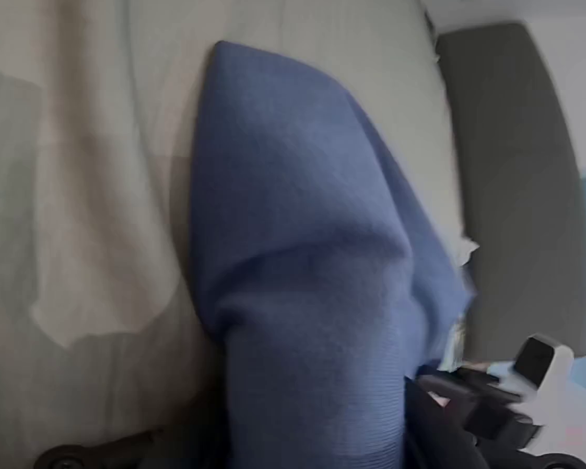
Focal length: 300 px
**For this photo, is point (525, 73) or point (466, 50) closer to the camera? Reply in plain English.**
Point (525, 73) is the nearer one.

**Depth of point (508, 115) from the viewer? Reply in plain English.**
Maybe 36.1 inches.

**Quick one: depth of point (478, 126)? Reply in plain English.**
I'd estimate 39.4 inches.

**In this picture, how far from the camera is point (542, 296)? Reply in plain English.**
Roughly 30.0 inches.

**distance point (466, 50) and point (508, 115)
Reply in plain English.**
About 16.7 inches.

